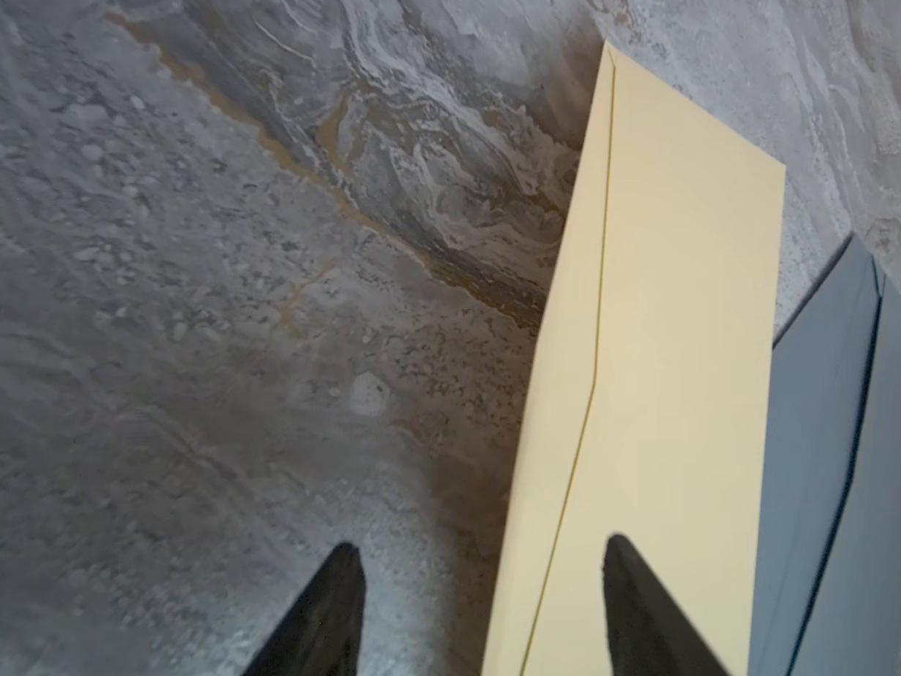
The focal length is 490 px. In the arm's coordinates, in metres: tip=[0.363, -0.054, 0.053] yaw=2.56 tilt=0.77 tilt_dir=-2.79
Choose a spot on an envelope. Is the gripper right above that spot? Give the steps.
Envelope: pixel (652, 364)
Going straight down, the gripper lands at: (414, 506)
Offset right in the picture ≈ 0.087 m
Offset up in the picture ≈ 0.032 m
Picture right, in the arm's axes = (cos(yaw), sin(yaw)) = (cos(2.56), sin(2.56)) = (-0.836, 0.549)
Picture up, in the arm's axes = (-sin(yaw), cos(yaw)) = (-0.549, -0.836)
Move = offset right × picture right + offset up × picture up = 0.087 × (-0.836, 0.549) + 0.032 × (-0.549, -0.836) = (-0.090, 0.021) m
New position = tip + move = (0.363, -0.054) + (-0.090, 0.021) = (0.273, -0.033) m
Distance to move = √((-0.090)² + 0.021²) = 0.092 m
Lined up (within 0.02 m)? 0.092 ≥ 0.02, so no
